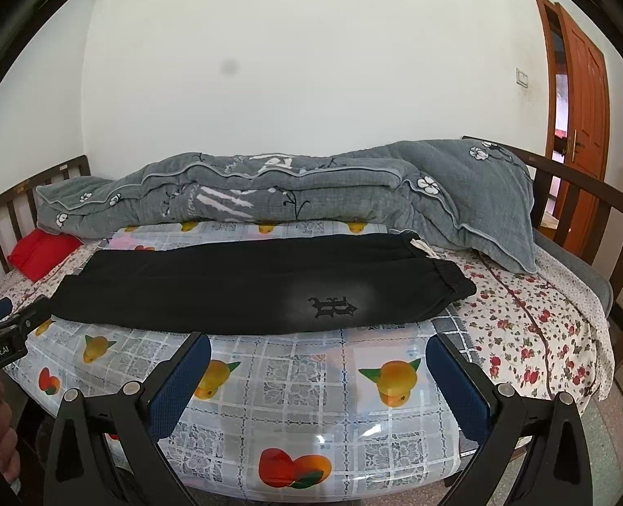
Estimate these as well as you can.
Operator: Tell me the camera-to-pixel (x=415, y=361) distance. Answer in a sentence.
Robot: The depth of pixel (x=415, y=361) is 0.298 m.
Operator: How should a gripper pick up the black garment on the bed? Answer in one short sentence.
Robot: Pinch the fabric gently at an edge and lift it slowly so it doesn't drag the sheet underneath.
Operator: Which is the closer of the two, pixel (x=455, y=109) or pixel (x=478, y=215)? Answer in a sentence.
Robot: Pixel (x=455, y=109) and pixel (x=478, y=215) differ in depth, and the closer of them is pixel (x=478, y=215).
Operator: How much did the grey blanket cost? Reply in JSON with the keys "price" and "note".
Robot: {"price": null, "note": "The photo doesn't show what the blanket cost, so I can't tell."}
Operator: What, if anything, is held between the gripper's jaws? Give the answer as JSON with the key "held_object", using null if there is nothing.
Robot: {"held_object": null}
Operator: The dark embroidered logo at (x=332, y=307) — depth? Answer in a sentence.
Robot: Along the camera's viewing axis, the dark embroidered logo at (x=332, y=307) is 0.382 m out.
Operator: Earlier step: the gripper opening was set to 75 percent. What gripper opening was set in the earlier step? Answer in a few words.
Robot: 75 percent
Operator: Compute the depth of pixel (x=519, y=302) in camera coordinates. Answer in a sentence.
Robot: Pixel (x=519, y=302) lies at roughly 0.373 m from the camera.
